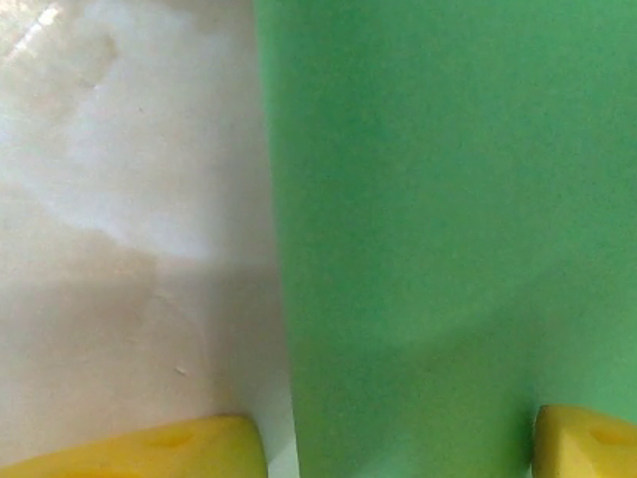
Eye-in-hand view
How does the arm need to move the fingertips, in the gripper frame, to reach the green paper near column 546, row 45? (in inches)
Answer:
1 inch to the right, 2 inches up and 0 inches forward from the fingertips.
